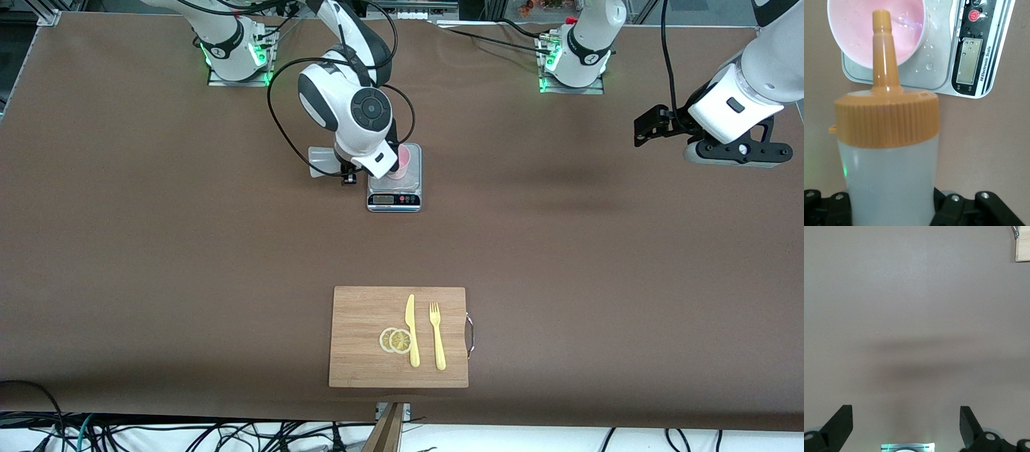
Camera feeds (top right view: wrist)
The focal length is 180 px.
depth of the spot at pixel x=1008, y=149 - 27.6 cm.
the sauce bottle located at x=888, y=165 camera distance - 7.5 cm.
sensor-to-spot at pixel x=918, y=40 distance - 19.9 cm.
dist the pink cup located at x=851, y=27 to the sauce bottle located at x=888, y=165 - 13.4 cm.
the pink cup located at x=851, y=27 depth estimate - 15.8 cm.
est. distance the spot at pixel x=879, y=66 to the spot at pixel x=1006, y=111 - 20.2 cm.
range offset the spot at pixel x=944, y=153 behind the spot at pixel x=850, y=183 - 21.7 cm.
